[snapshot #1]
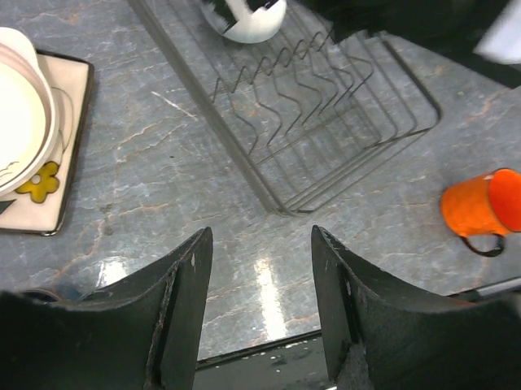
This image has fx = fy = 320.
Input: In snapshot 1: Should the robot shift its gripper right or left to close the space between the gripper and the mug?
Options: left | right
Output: right
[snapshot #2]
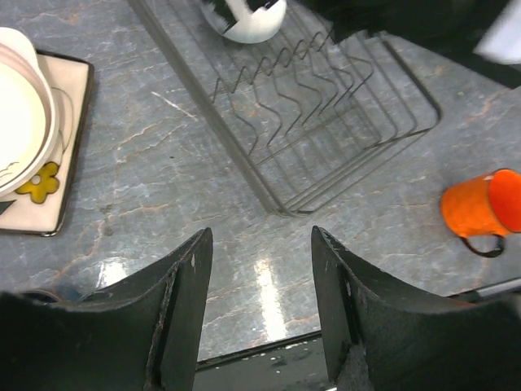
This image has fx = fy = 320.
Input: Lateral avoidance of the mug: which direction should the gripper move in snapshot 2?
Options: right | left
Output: left
